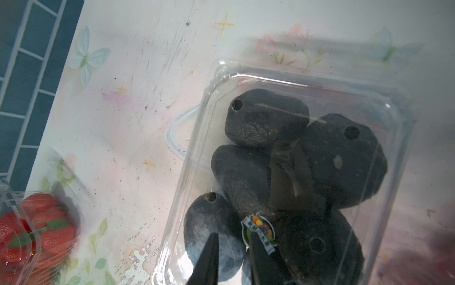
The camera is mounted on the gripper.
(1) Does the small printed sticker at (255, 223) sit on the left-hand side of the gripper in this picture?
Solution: nope
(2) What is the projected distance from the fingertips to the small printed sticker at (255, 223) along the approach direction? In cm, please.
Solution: 1.2
